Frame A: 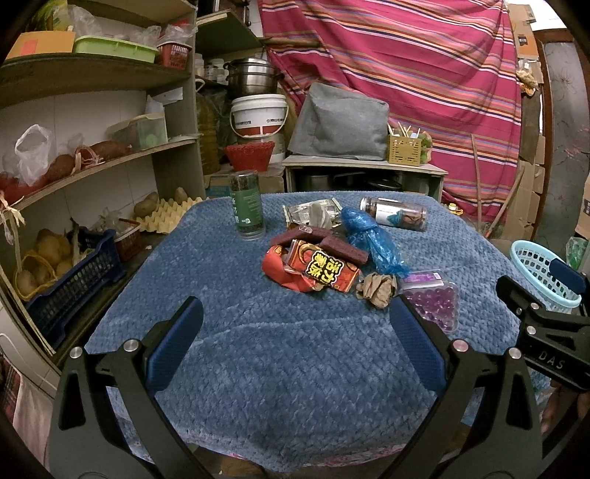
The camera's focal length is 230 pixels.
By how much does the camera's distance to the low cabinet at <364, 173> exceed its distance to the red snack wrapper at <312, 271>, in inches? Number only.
30.6
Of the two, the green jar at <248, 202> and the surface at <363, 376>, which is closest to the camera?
surface at <363, 376>
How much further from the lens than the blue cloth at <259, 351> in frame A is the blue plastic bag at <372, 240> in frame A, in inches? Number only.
3.1
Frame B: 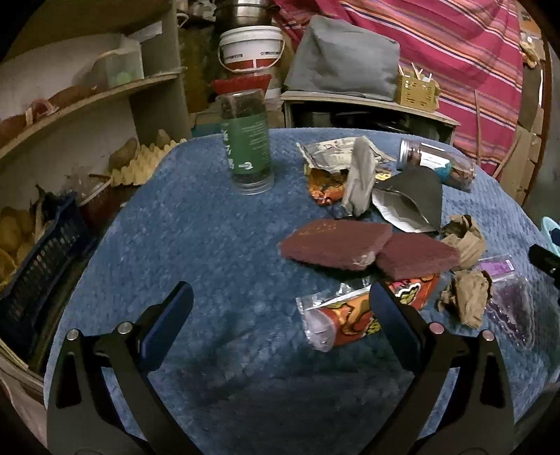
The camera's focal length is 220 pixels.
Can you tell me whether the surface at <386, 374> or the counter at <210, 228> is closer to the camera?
surface at <386, 374>
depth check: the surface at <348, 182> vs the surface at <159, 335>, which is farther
surface at <348, 182>
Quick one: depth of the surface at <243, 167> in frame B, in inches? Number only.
10.0
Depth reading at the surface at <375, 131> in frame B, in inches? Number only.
17.4
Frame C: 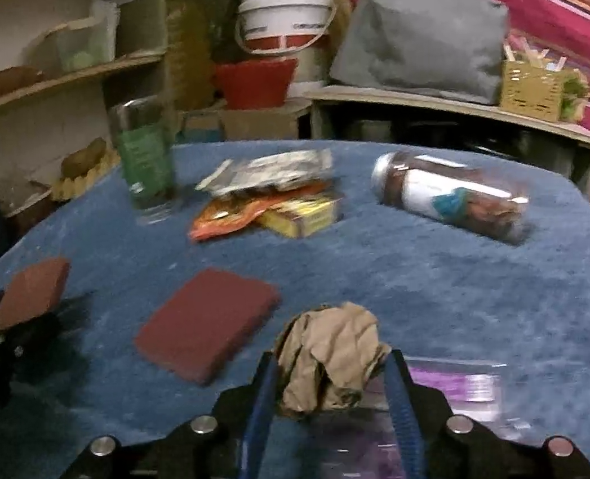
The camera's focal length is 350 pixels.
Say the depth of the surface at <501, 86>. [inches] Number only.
27.2
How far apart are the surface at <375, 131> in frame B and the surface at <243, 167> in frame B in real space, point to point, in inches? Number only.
14.1
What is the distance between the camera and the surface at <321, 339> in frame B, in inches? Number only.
4.6
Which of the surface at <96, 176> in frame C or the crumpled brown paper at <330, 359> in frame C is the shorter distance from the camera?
crumpled brown paper at <330, 359> in frame C
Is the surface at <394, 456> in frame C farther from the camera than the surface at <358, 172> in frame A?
Nope.
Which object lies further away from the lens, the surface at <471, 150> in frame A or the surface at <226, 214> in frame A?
surface at <471, 150> in frame A
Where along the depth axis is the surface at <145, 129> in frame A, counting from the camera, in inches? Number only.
22.5
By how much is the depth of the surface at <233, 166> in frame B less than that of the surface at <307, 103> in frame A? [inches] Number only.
28.5
